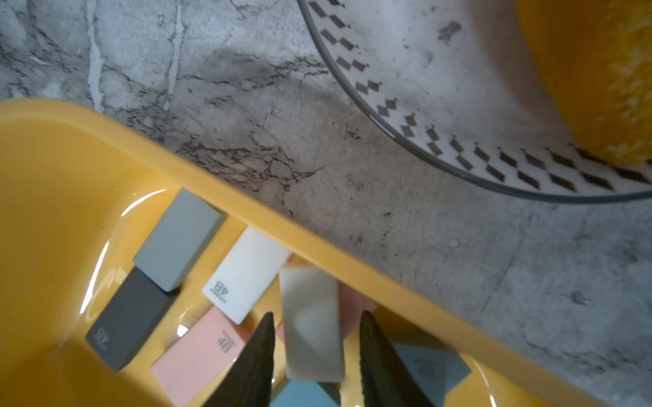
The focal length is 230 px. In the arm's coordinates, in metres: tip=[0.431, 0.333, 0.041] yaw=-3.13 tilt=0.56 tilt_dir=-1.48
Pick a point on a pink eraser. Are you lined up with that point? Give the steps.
Pink eraser: pixel (352, 305)
Spot straight below the gripper: (319, 327)
Error right in the image ~ 0.015 m
Error up in the image ~ 0.005 m
Image right, in the arm's axes = (cos(yaw), sin(yaw)) = (cos(-3.13), sin(-3.13)) = (-1.000, -0.012)
Image up, in the arm's axes = (-sin(yaw), cos(yaw)) = (0.012, -1.000)
Move = error right * image right + error up * image up = 0.015 * (-1.000, -0.012) + 0.005 * (0.012, -1.000) = (-0.015, -0.005) m
Target = tip + move = (0.431, 0.333) + (-0.015, -0.005) = (0.416, 0.328) m
Distance to move = sqrt((-0.015)**2 + (-0.005)**2) = 0.016 m
Lined up (within 0.02 m)? 0.016 < 0.02, so yes
